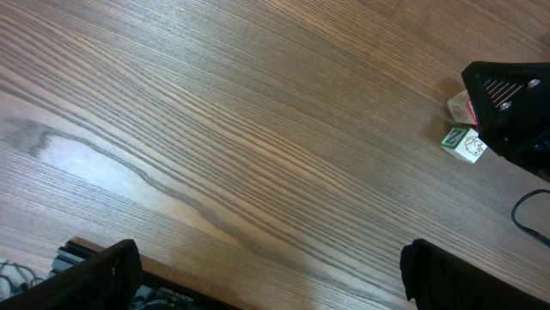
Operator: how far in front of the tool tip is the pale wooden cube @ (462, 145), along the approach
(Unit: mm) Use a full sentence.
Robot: Along where the gripper points, the separation between its tips and the pale wooden cube @ (462, 145) is 213 millimeters.
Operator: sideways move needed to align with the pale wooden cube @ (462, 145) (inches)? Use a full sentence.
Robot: In the left-right direction, the pale wooden cube @ (462, 145) is displaced from the claw by 8.2 inches right.
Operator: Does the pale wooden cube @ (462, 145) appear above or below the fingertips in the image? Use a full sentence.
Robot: In the image, the pale wooden cube @ (462, 145) is above the fingertips.
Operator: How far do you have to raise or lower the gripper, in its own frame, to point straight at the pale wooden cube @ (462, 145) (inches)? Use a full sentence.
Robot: The TCP, moving up or down in the gripper's frame to center on the pale wooden cube @ (462, 145), needs to go 2.1 inches down.
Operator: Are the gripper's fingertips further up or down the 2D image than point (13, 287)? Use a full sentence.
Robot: The gripper's fingertips are further up in the 2D image.
